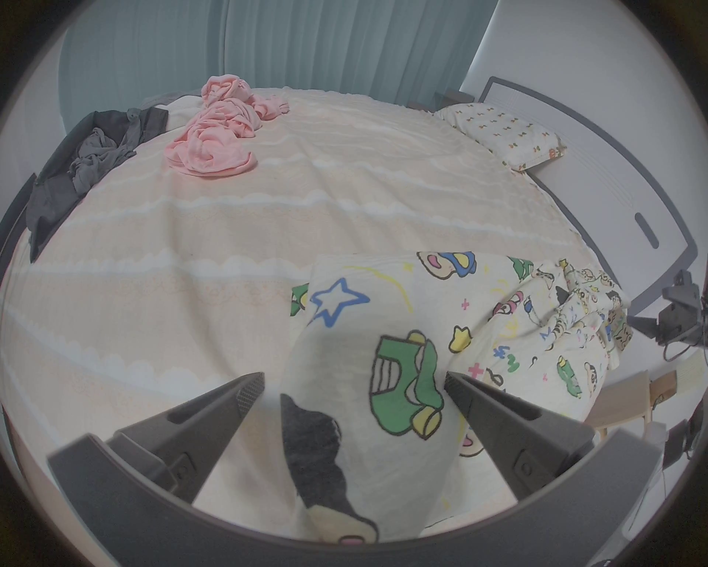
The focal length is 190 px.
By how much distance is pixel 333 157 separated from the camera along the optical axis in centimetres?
21.5

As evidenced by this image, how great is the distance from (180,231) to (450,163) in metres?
0.441

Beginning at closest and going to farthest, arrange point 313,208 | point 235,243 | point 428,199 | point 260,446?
point 260,446 < point 235,243 < point 313,208 < point 428,199

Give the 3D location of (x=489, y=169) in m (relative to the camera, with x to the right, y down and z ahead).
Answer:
(0.382, -0.316, 0.412)

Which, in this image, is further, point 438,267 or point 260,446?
point 438,267

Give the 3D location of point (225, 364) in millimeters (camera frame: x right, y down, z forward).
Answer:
(-66, 42, 83)

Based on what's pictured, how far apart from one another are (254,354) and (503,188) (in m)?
0.545

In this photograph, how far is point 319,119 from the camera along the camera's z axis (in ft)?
1.106

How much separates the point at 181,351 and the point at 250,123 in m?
0.344

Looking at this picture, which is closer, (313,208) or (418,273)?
(418,273)

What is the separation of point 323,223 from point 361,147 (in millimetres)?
199

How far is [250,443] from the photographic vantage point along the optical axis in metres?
0.066

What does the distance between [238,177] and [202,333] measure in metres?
0.171

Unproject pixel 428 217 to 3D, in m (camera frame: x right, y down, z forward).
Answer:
(0.082, -0.071, 0.192)

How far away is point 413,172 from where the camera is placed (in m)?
0.243

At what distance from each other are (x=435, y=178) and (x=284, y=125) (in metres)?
0.286

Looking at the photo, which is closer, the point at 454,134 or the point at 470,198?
the point at 470,198

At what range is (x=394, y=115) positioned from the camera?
553 mm

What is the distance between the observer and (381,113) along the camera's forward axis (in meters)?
0.524

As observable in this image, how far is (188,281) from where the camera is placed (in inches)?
3.98

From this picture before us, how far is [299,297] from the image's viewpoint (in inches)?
4.34

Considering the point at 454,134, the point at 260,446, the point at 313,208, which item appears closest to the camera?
the point at 260,446

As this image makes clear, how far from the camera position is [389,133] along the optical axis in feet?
1.120
